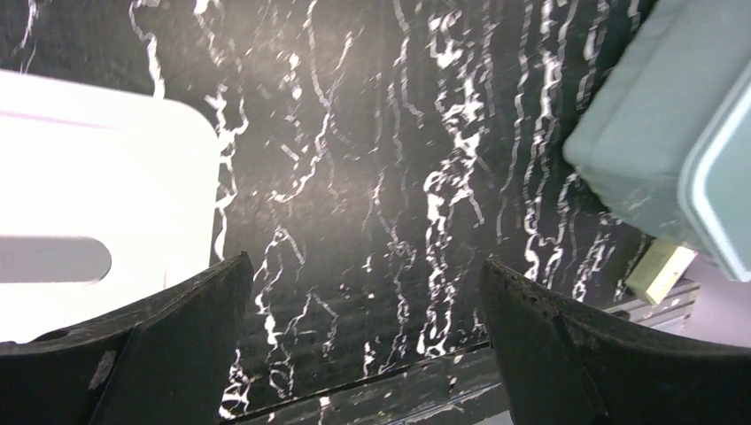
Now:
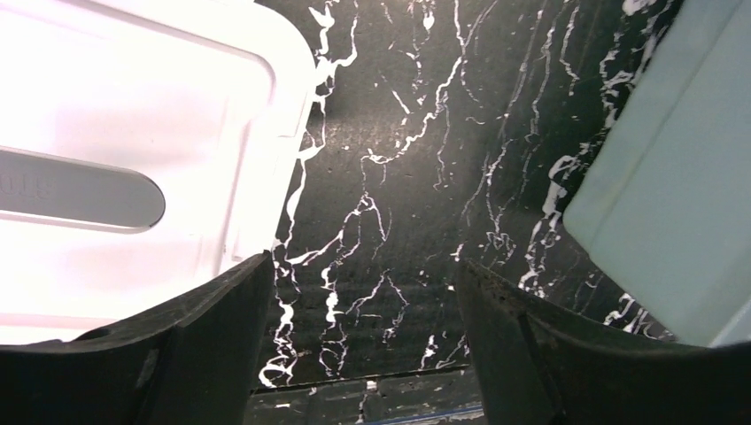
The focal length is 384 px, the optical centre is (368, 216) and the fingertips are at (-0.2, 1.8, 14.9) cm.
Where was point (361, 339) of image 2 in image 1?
[304, 356]
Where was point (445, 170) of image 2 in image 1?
[338, 198]
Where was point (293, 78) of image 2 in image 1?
[200, 148]
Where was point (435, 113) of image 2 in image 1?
[319, 156]
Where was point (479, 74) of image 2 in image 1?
[345, 123]
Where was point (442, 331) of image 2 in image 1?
[374, 337]
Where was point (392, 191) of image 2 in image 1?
[300, 221]
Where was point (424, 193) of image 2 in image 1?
[326, 219]
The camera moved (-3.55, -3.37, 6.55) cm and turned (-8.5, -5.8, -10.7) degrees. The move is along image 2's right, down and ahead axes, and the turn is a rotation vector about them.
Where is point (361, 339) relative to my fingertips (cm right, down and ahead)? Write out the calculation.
In image 1: (304, 356)
Lens distortion: small
Corrected for the turn = (304, 356) rotated by (8.5, 5.8, 10.7) degrees = (327, 283)
Parallax in y = 283 - 339 = -56 px
Pixels from centre = 283 - 216 = 67 px
Depth = (focal length · move down - pixels from centre · move ahead) / parallax = (384 · (-3.37) - 67 · 6.55) / (-56) = (-1294.08 - 438.85) / (-56) = -1732.93 / (-56) = 30.9 cm
Right of the camera = (x - centre x) · depth / focal length = (361 - 368) · 30.9 / 384 = -0.6 cm
Down from the camera = (y - centre y) · depth / focal length = (339 - 216) · 30.9 / 384 = 9.9 cm
Offset = (right, down, depth) - fingertips = (-0.6, 9.9, 30.9) - (-0.2, 1.8, 14.9) = (-0.4, 8.1, 16.0) cm
Would closing now pinch that exact spot? no
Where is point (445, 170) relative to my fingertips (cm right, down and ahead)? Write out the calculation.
In image 1: (338, 198)
Lens distortion: small
Corrected for the turn = (338, 198) rotated by (8.5, 5.8, 10.7) degrees = (386, 139)
Parallax in x = 386 - 445 = -59 px
Pixels from centre = 386 - 368 = 18 px
Depth = (focal length · move right - pixels from centre · move ahead) / parallax = (384 · (-3.55) - 18 · 6.55) / (-59) = (-1363.2 - 117.9) / (-59) = -1481.1 / (-59) = 25.1 cm
Right of the camera = (x - centre x) · depth / focal length = (445 - 368) · 25.1 / 384 = 5.0 cm
Down from the camera = (y - centre y) · depth / focal length = (170 - 216) · 25.1 / 384 = -3.0 cm
Offset = (right, down, depth) - fingertips = (5.0, -3.0, 25.1) - (-0.2, 1.8, 14.9) = (5.2, -4.8, 10.2) cm
Would closing now pinch that exact spot? no
